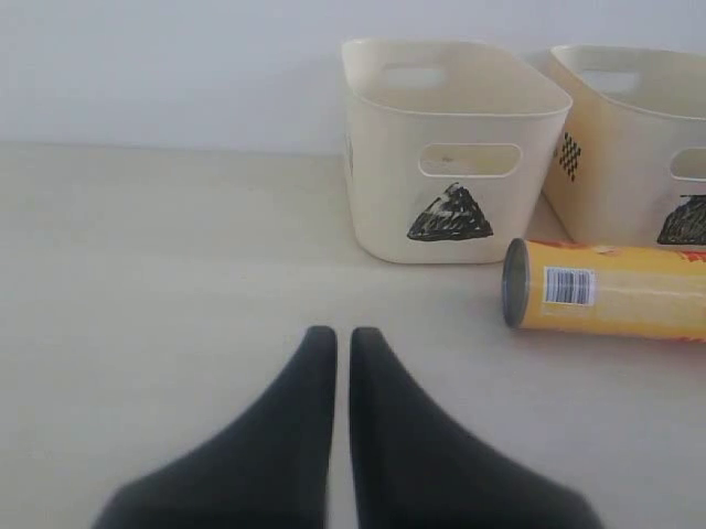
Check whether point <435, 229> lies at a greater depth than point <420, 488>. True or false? True.
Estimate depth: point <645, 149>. 45.1 centimetres.
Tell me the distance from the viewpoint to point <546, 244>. 39.3 centimetres.
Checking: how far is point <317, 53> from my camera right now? 63.5 centimetres.
